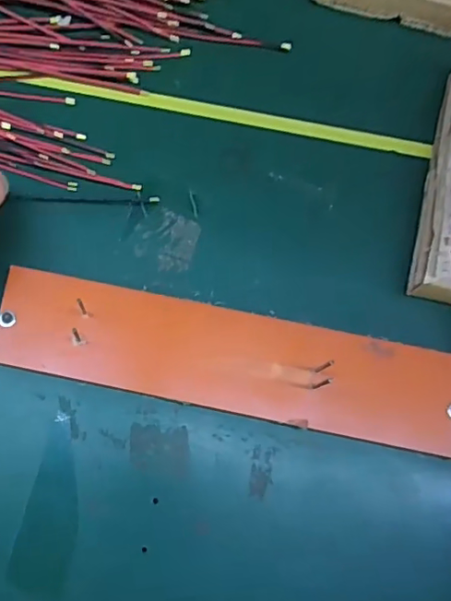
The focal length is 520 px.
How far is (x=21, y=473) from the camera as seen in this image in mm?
333

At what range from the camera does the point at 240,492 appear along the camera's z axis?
358 mm

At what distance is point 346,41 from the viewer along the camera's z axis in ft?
1.574

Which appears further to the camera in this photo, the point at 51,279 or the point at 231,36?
the point at 231,36

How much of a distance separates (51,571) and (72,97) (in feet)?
1.161

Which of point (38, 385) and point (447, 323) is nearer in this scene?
point (38, 385)

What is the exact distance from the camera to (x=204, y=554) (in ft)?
1.117

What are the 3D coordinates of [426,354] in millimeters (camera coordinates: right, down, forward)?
(134, 44, 397)

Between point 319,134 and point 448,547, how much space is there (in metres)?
0.317

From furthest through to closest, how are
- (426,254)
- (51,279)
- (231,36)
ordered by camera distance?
(231,36) → (426,254) → (51,279)

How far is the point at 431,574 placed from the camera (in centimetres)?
36.3

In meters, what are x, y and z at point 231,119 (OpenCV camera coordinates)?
(-0.003, -0.131, 0.445)

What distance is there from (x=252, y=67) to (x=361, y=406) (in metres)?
0.274

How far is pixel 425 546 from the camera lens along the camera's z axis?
0.367 metres

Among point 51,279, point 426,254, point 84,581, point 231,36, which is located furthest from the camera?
point 231,36

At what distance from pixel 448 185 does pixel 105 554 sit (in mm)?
356

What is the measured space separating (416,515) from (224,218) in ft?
0.831

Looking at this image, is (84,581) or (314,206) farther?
(314,206)

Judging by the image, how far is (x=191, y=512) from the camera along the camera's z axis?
13.75 inches

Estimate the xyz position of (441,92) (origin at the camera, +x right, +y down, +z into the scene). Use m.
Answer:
(0.156, -0.149, 0.483)

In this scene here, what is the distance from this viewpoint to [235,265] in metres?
0.408

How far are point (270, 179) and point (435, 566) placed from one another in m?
0.303

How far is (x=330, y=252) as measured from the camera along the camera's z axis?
426 millimetres
